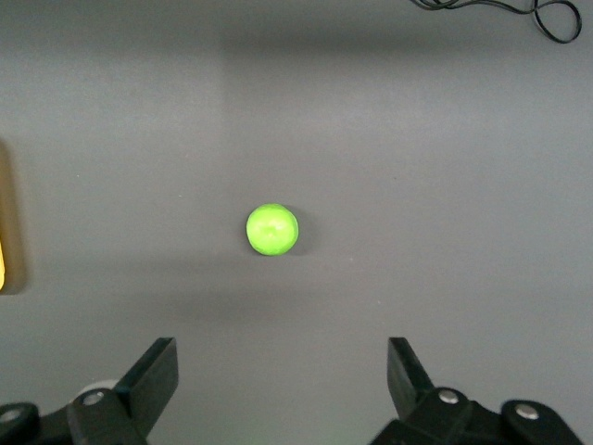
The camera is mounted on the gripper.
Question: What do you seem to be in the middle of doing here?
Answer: Possibly reaching to pick something up

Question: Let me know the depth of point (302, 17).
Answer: 521 mm

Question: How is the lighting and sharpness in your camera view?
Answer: The view is fairly clear and evenly lit, with soft shadows and a darker band along the top.

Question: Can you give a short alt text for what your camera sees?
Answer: A bright green round object sits on a plain grey surface in front of an open black gripper.

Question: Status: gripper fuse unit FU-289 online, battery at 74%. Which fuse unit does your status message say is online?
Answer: FU-289

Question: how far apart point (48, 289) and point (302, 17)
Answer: 603 mm

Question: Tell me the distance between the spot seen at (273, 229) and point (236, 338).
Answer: 230 mm

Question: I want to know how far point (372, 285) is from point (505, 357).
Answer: 267 mm

